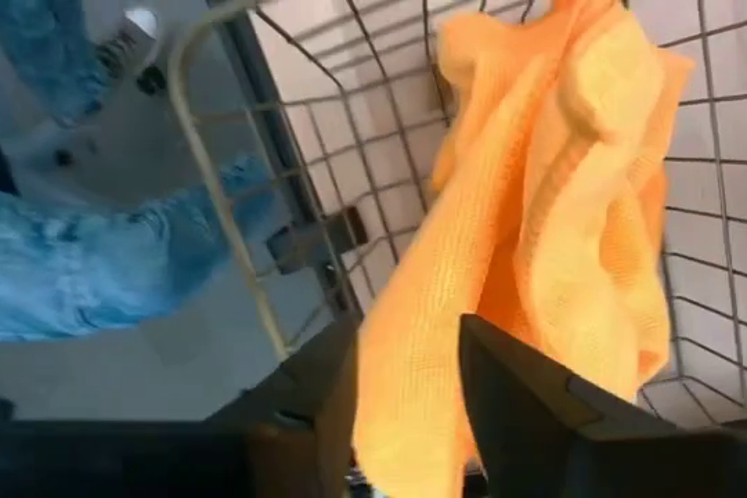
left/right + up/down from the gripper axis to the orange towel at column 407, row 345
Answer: 0.002 m to the right; 0.024 m down.
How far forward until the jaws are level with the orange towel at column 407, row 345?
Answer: 0.030 m.
